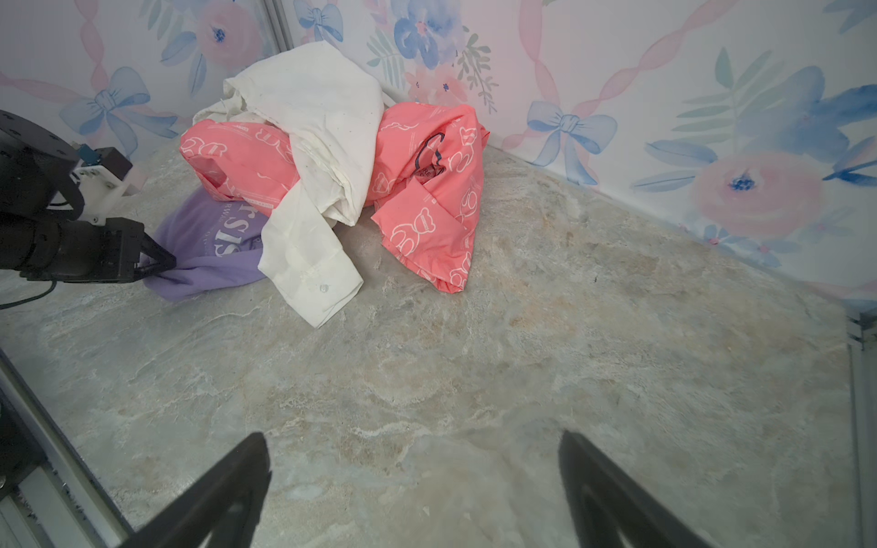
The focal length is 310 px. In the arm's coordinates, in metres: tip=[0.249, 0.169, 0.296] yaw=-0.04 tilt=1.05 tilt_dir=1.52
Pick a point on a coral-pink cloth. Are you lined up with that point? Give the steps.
Coral-pink cloth: at (239, 155)
Going straight down, the gripper lands at: (409, 476)
Gap right in the image: about -0.229 m
Gap up in the image: about 0.341 m
Image right, in the arm's axes = (cos(yaw), sin(yaw)) = (cos(-0.04), sin(-0.04)) = (0.999, -0.040)
Image up, in the arm's axes = (-sin(yaw), cos(yaw)) = (0.040, 0.999)
Move = gap right * image right + gap up * image up = -0.229 * (0.999, -0.040) + 0.341 * (0.040, 0.999) = (-0.215, 0.350) m
Goal = tip + move = (0.249, 0.169) + (-0.215, 0.350) = (0.034, 0.519) m
Distance to move = sqrt((-0.215)^2 + 0.350^2) = 0.411 m
Lined up (within 0.02 m)? 0.411 >= 0.02, so no
